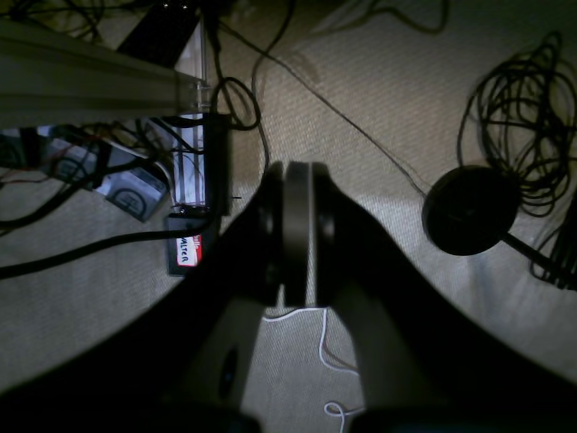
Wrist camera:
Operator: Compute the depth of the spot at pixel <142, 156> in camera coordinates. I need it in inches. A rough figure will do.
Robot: ~26 in
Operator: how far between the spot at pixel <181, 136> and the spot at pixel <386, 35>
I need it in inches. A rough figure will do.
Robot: ~16 in
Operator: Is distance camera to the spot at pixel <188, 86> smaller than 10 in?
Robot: no
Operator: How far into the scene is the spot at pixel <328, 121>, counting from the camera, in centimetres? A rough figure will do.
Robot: ~65 cm
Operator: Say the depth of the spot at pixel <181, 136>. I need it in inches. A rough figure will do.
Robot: ~23 in
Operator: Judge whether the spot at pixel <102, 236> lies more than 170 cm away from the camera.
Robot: no
